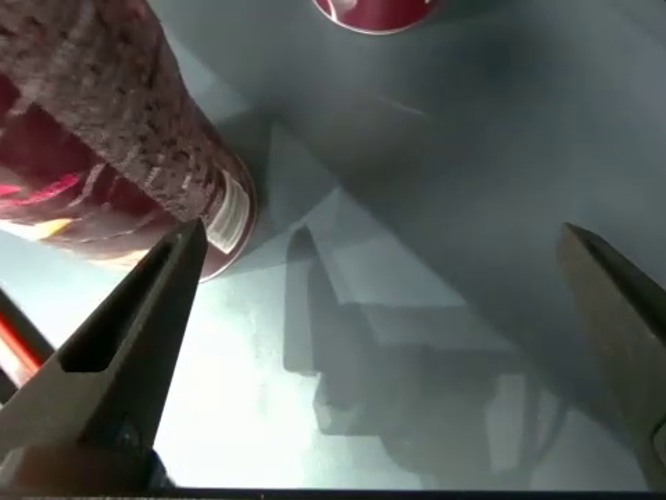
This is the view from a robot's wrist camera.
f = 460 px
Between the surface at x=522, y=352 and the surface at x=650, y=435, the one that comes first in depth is the surface at x=650, y=435.
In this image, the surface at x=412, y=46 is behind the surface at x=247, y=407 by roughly 1.3 in.
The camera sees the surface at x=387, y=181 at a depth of 8.3 in.
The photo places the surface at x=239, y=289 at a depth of 7.9 in.
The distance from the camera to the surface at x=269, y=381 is 7.6 in.
